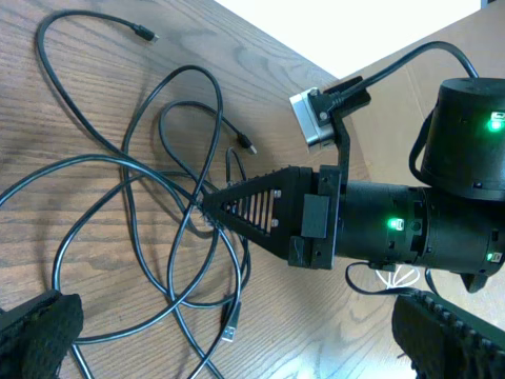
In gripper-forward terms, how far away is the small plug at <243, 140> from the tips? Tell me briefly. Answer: About 37 cm, forward only.
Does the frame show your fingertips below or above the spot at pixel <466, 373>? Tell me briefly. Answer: In the frame, the fingertips are above the spot at pixel <466, 373>.
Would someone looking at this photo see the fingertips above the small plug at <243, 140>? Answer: No.
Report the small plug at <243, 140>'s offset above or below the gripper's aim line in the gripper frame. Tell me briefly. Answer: Shift 7 cm down.
